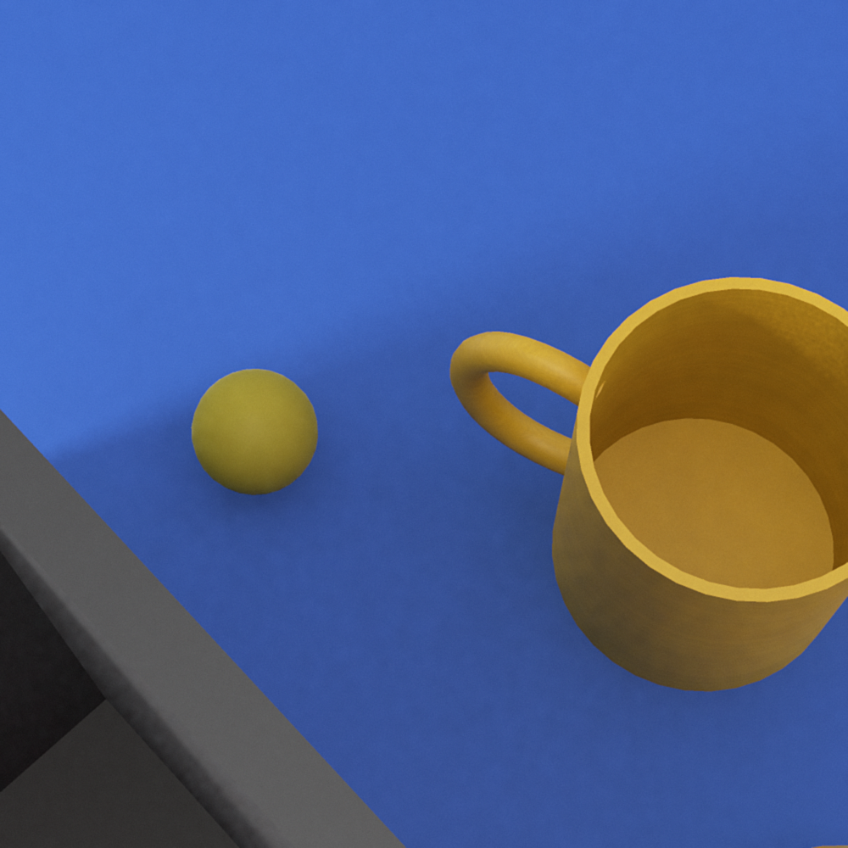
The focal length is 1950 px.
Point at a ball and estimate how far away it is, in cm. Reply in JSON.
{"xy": [254, 432], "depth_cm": 51.5}
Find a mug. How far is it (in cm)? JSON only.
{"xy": [692, 476], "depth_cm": 54.2}
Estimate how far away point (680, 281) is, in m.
0.566
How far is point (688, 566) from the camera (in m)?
0.533
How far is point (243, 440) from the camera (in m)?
0.515
